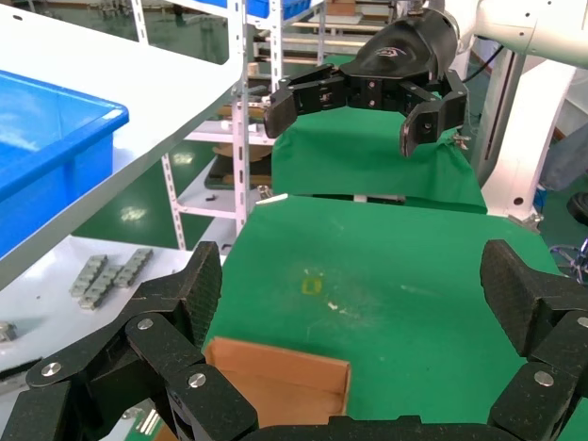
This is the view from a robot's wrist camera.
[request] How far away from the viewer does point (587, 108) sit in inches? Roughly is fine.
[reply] 119 inches.
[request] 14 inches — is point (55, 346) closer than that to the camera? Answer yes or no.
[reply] No.
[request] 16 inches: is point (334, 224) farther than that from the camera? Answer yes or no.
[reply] Yes.
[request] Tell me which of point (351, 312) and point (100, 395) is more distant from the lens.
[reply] Point (351, 312).
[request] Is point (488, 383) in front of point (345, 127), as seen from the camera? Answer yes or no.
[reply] Yes.
